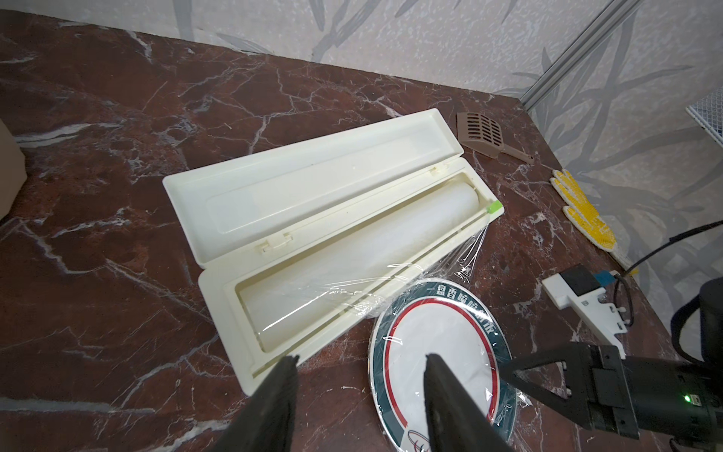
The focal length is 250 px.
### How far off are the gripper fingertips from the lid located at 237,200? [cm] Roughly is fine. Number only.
18

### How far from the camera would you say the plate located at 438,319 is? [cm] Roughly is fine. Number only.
31

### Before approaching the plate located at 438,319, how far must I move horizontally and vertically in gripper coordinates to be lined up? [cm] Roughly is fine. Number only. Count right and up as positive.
10, -15

